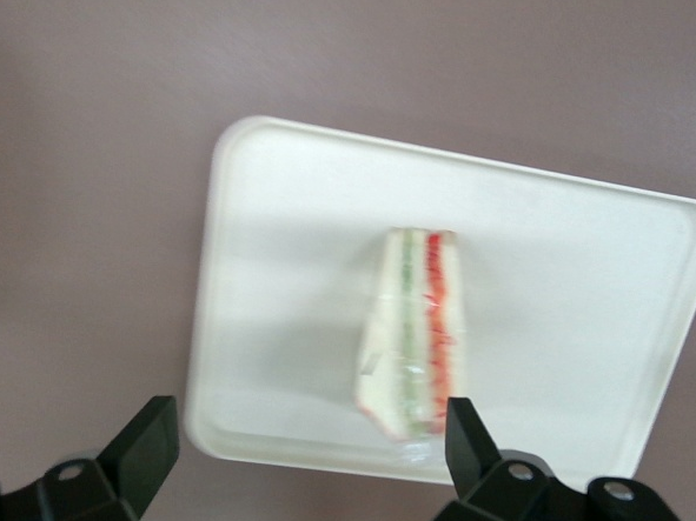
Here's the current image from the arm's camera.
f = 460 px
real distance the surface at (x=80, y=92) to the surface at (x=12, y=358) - 207 millimeters
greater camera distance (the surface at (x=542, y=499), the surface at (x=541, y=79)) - The surface at (x=541, y=79)
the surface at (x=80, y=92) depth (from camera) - 305 millimeters
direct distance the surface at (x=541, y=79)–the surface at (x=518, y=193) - 80 millimeters
